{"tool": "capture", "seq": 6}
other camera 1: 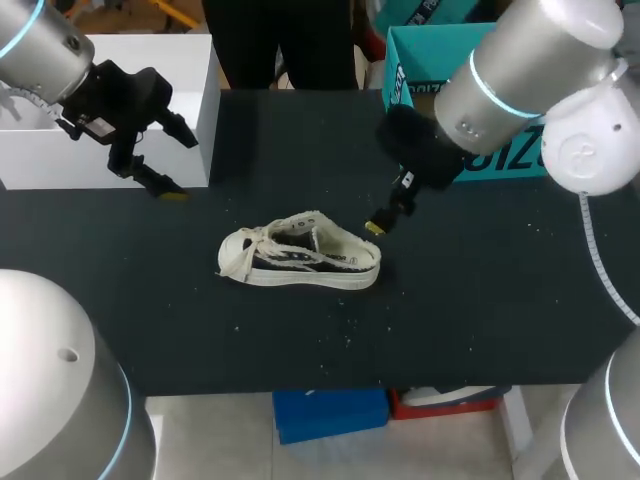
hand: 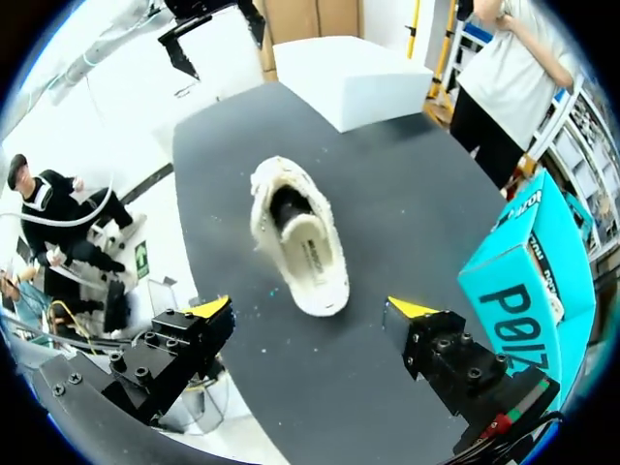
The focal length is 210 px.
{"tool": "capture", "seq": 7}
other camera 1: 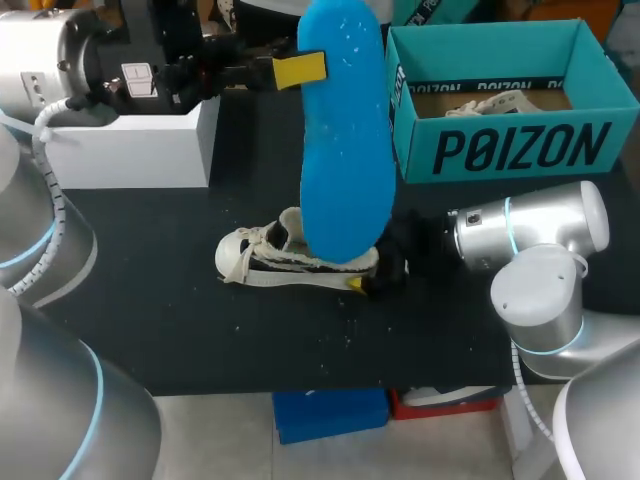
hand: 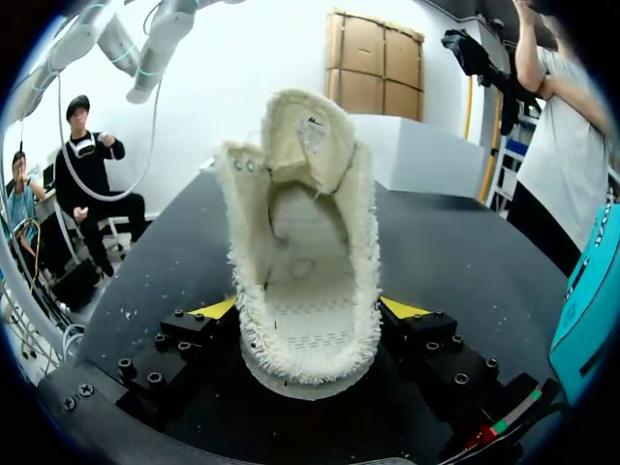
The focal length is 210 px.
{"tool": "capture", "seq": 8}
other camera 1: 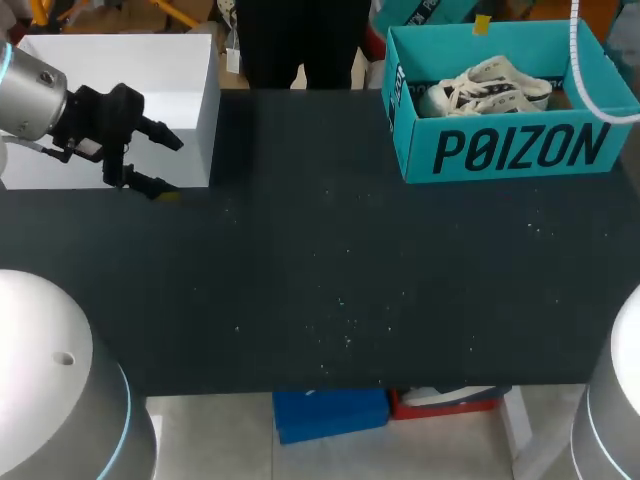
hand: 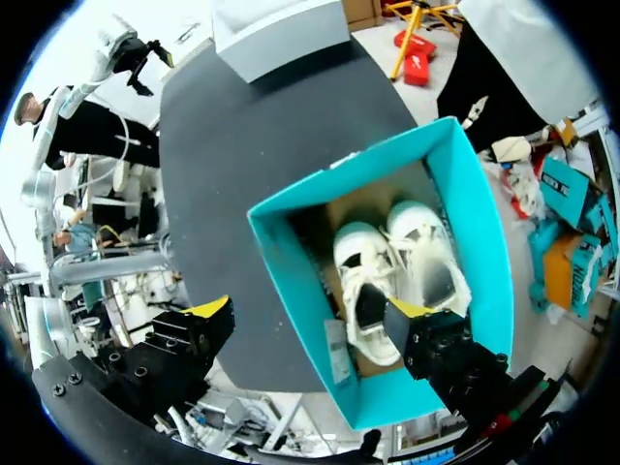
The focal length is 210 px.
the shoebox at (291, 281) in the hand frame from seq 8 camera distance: 272 mm
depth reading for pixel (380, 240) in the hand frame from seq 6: 310 mm
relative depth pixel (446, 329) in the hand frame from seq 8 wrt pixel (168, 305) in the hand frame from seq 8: -914 mm
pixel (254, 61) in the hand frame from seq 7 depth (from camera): 1055 mm
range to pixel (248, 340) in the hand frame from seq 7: 72 mm
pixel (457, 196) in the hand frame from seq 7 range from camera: 403 mm
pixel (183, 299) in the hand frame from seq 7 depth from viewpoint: 124 mm
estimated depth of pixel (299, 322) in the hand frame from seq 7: 102 mm
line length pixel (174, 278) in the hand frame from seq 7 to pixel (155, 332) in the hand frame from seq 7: 55 mm
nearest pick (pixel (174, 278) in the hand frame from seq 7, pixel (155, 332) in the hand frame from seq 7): pixel (155, 332) in the hand frame from seq 7
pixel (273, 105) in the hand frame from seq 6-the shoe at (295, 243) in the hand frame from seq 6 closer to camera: the shoe at (295, 243) in the hand frame from seq 6
